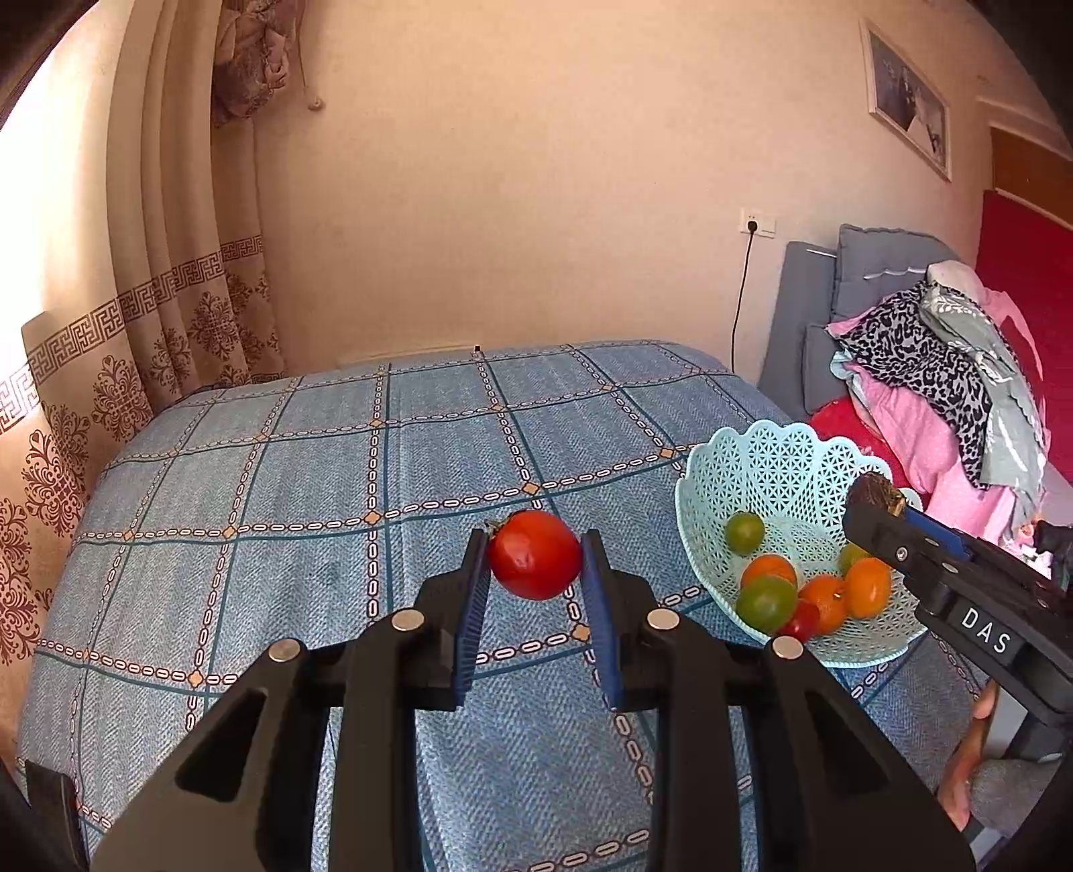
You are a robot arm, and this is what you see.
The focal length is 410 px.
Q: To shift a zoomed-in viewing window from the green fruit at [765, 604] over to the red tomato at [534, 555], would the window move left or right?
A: Left
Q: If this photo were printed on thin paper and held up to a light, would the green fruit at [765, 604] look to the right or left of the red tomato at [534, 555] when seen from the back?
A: Left
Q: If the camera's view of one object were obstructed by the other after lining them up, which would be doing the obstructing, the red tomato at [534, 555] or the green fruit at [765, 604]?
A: The red tomato
